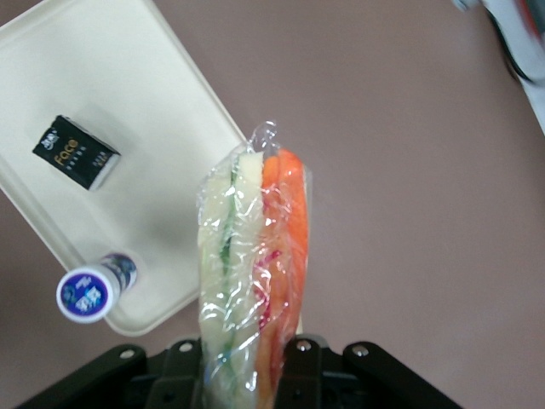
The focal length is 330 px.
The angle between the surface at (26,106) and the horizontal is 0°.
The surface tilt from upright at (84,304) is 86°.
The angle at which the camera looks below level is 84°.
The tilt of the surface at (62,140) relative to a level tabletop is 9°.
